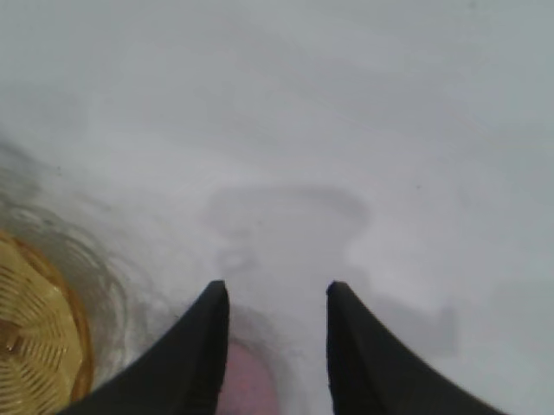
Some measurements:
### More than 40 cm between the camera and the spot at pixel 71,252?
No

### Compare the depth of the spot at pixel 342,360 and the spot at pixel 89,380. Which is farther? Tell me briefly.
My answer is the spot at pixel 89,380.

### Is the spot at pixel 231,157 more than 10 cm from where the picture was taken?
Yes

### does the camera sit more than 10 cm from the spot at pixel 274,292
Yes

